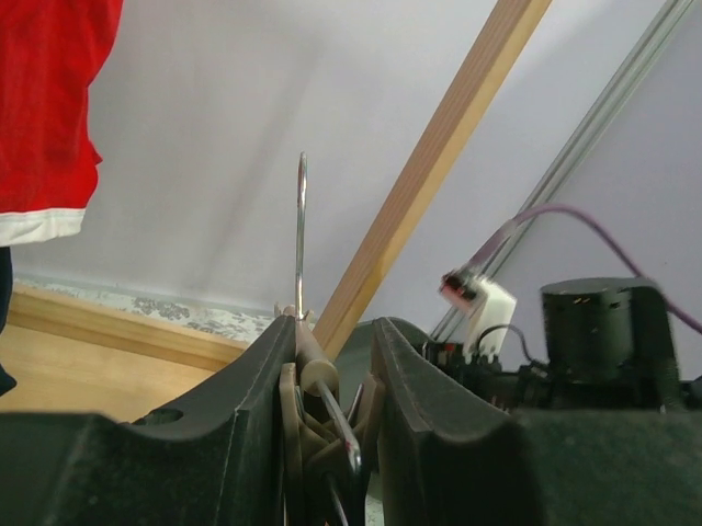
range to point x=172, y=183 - 0.63 m
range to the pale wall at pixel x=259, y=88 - 0.61 m
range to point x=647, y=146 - 0.80 m
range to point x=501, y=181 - 0.89 m
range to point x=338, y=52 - 0.63 m
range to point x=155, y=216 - 0.65 m
